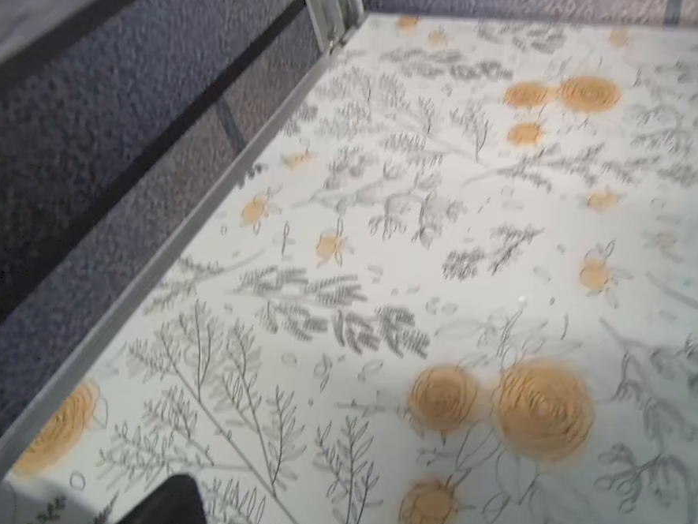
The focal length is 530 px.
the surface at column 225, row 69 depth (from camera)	16.3 in
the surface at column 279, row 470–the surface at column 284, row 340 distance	2.2 in
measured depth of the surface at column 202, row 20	15.2 in
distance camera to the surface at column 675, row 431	7.4 in
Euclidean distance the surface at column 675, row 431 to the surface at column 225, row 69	14.4 in
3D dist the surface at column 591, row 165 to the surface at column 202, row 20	11.2 in
